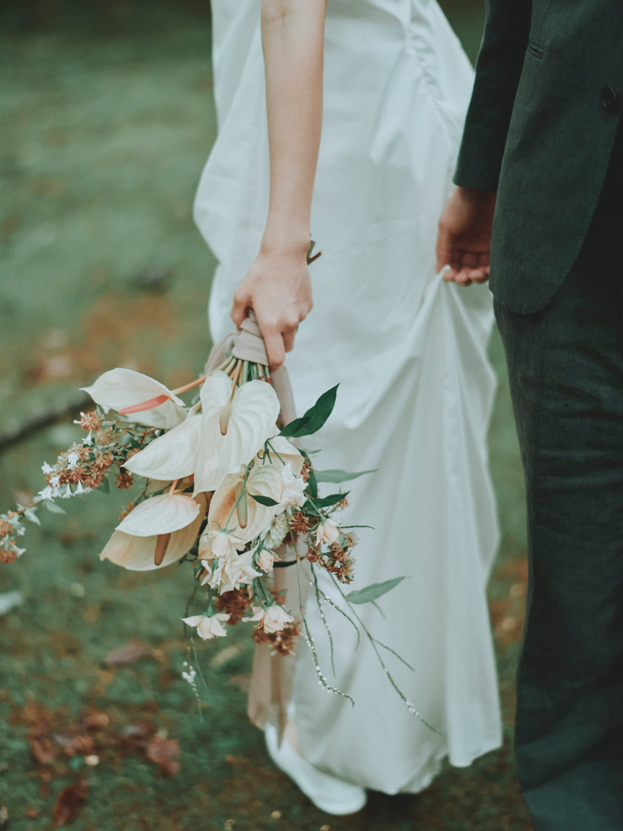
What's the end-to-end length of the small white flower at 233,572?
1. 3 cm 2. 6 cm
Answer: 2. 6 cm
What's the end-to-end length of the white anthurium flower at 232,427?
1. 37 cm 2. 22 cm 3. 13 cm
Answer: 3. 13 cm
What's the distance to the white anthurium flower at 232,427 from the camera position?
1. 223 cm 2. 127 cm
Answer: 2. 127 cm
